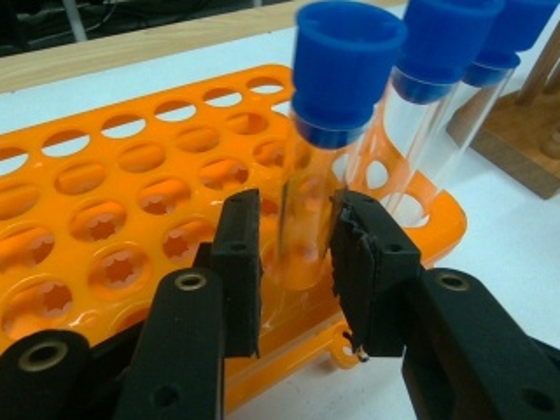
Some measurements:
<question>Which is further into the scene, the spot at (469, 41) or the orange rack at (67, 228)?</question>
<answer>Comparing how far the spot at (469, 41) and the orange rack at (67, 228) are from the camera, the farther is the orange rack at (67, 228).</answer>
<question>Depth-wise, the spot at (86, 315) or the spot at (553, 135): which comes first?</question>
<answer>For the spot at (86, 315) versus the spot at (553, 135), closer to the camera is the spot at (86, 315).</answer>
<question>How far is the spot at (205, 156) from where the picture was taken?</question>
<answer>The depth of the spot at (205, 156) is 14.2 centimeters.</answer>
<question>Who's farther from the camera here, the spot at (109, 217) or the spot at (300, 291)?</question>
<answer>In terms of distance to the camera, between the spot at (109, 217) and the spot at (300, 291) the larger belongs to the spot at (109, 217).</answer>
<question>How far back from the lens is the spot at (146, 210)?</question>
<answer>The distance from the camera to the spot at (146, 210) is 12.6 centimeters.</answer>
